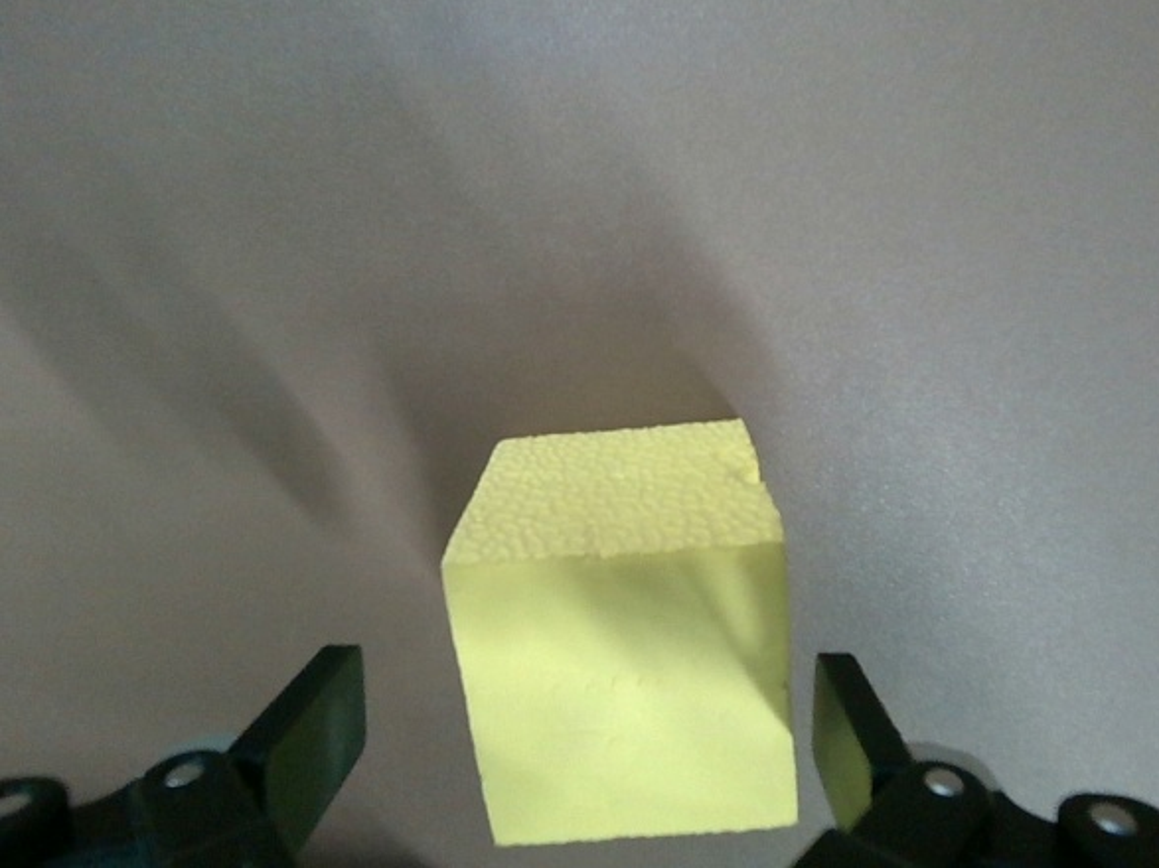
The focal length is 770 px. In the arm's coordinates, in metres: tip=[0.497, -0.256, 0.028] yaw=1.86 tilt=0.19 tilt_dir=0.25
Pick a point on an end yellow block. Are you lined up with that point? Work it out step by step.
End yellow block: at (617, 557)
Going straight down, the gripper lands at: (590, 692)
Offset right in the image: about 0.008 m
Offset up in the image: about 0.045 m
Image right, in the arm's axes = (cos(yaw), sin(yaw)) = (cos(1.86), sin(1.86)) = (-0.285, 0.958)
Image up, in the arm's axes = (-sin(yaw), cos(yaw)) = (-0.958, -0.285)
Move = offset right * image right + offset up * image up = 0.008 * (-0.285, 0.958) + 0.045 * (-0.958, -0.285) = (-0.045, -0.005) m
Target = tip + move = (0.497, -0.256) + (-0.045, -0.005) = (0.452, -0.261) m
Distance to move = sqrt((-0.045)^2 + (-0.005)^2) = 0.045 m
Lined up (within 0.02 m)? 0.045 >= 0.02, so no
